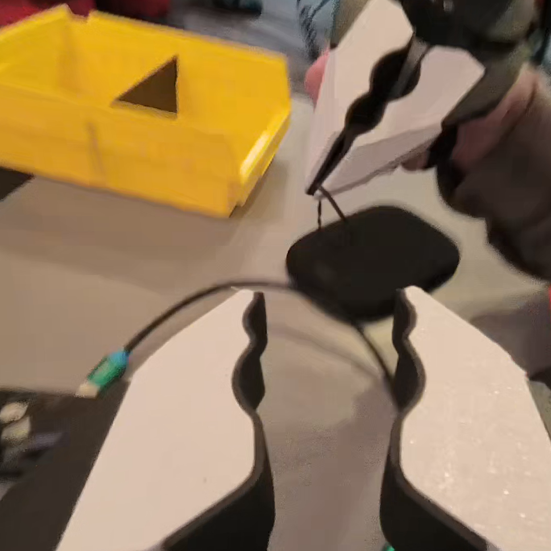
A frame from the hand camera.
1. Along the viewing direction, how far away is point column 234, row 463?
72 mm
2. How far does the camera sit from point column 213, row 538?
64 mm
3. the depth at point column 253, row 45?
3264 mm
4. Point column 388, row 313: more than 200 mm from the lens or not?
yes
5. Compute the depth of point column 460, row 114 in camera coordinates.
204 mm
